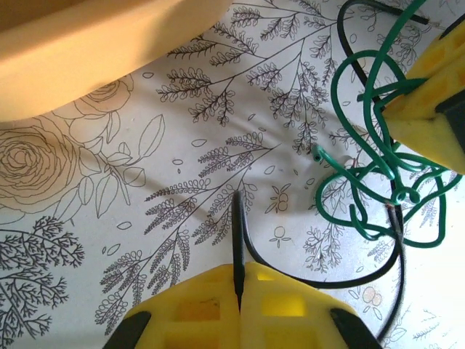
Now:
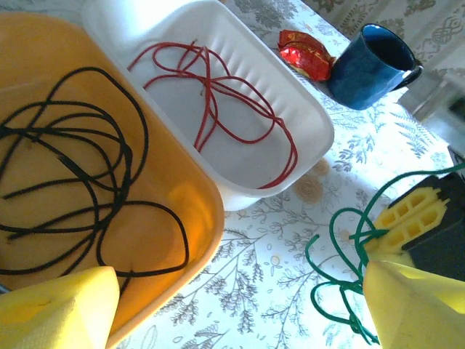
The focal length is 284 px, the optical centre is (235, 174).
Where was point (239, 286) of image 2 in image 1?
[301, 85]
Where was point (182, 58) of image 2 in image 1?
out of view
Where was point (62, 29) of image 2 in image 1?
out of view
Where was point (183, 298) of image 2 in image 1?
[211, 84]
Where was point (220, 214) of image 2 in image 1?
out of view
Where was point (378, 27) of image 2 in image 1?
out of view
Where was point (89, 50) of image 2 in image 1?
out of view
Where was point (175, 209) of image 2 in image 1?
out of view
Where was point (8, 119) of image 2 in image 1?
out of view
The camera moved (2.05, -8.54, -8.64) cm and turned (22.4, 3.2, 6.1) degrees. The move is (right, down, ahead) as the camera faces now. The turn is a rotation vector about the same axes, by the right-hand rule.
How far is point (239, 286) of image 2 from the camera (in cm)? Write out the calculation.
In image 1: (301, 85)
Lens distortion: small
With the camera's turn undone = (301, 85) rotated by (-22.4, -3.2, -6.1) degrees = (278, 194)
Disparity in y = 194 - 286 = -92 px
Pixels from centre = 194 - 174 = 20 px
Depth = (focal length × move down - pixels from centre × move ahead) / disparity = (284 × (-8.54) - 20 × (-8.64)) / (-92) = (-2425.36 - (-172.8)) / (-92) = -2252.56 / (-92) = 24.5 cm
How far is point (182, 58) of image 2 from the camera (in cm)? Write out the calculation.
In image 1: out of view, so can't triangulate
Depth ≈ 34.1 cm
